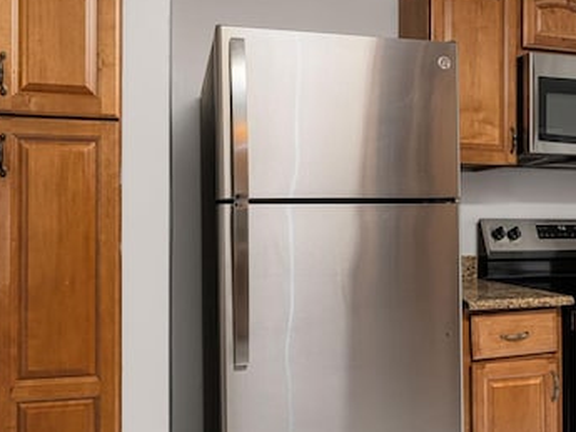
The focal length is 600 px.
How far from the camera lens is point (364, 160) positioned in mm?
1836

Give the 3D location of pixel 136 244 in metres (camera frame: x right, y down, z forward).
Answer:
(-0.43, 0.08, 1.73)

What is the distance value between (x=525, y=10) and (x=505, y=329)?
1361 mm

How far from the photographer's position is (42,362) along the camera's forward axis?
1.64 m

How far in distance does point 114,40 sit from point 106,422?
104 cm

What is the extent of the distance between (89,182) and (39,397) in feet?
1.93

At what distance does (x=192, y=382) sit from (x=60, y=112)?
1.41m

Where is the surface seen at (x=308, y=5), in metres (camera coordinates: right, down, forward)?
(0.09, -0.95, 2.73)

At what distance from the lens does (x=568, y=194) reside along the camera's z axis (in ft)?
9.81

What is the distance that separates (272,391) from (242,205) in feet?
1.82

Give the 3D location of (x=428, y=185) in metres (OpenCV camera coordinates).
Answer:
(0.45, -0.09, 1.88)

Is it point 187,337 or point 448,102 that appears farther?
point 187,337

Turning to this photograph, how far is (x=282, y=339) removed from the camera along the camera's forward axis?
1780 mm

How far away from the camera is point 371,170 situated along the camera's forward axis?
6.04 ft

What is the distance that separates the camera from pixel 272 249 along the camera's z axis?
1776 millimetres

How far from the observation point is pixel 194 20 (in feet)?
8.64

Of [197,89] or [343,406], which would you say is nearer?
[343,406]

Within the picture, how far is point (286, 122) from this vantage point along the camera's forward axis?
5.88 ft

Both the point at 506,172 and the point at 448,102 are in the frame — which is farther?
the point at 506,172

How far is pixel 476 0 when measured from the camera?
250cm

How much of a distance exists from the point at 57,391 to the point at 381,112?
1221mm
